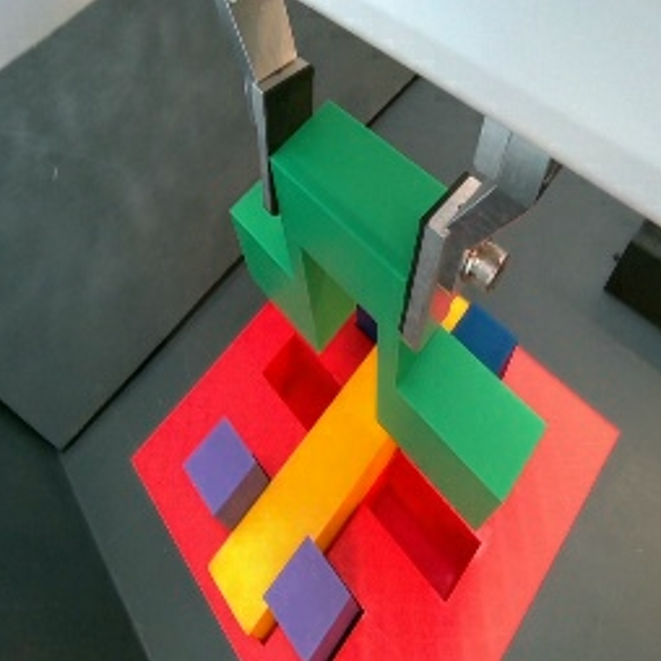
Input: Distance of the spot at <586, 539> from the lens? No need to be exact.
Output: 279 mm
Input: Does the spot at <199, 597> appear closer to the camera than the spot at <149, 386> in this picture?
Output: Yes
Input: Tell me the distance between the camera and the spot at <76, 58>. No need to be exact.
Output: 336 mm
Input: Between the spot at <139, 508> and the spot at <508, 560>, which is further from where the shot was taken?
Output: The spot at <139, 508>
